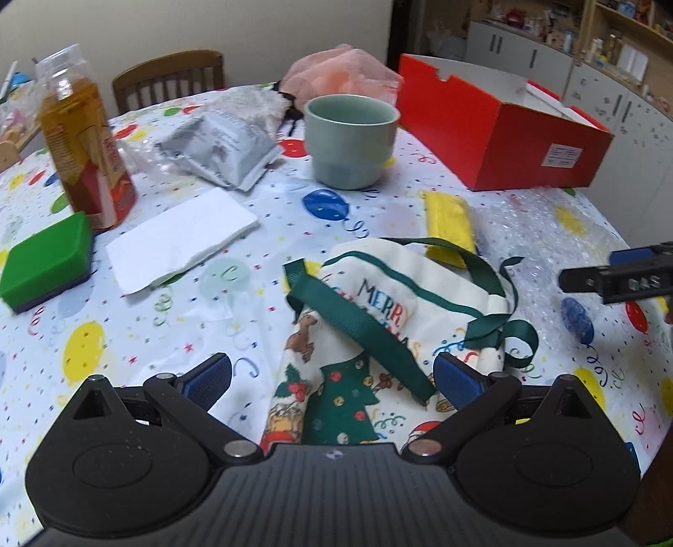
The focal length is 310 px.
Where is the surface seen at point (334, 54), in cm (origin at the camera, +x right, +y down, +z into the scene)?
(0.1, -30.6, 34.7)

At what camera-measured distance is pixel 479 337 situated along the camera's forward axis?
17.1cm

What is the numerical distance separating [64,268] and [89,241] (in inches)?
1.71

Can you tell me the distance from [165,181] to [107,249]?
0.11 metres

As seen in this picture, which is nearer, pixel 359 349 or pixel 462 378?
pixel 462 378

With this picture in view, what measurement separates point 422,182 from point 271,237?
174mm

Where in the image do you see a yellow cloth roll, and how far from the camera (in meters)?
[449,227], 0.245 meters

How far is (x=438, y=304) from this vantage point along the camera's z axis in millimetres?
193

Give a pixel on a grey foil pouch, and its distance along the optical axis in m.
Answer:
(219, 147), 0.276 m

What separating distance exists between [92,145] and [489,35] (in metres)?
2.61

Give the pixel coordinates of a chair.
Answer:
[168,78]

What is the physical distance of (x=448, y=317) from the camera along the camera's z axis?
18.7 cm

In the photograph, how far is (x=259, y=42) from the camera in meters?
0.93

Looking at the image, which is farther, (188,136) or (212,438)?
(188,136)

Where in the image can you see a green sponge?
(44,261)

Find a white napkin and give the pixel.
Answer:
[181,240]

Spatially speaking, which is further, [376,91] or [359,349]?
[376,91]

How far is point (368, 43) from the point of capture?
1.07 metres

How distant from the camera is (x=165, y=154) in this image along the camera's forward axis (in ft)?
0.95

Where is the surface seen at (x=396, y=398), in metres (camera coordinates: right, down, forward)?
(0.035, 0.066, 0.166)

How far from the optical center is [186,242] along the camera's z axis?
0.24 metres

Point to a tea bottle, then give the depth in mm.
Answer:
(82, 139), 182 mm

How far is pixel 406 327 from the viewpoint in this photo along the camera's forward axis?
0.18 m
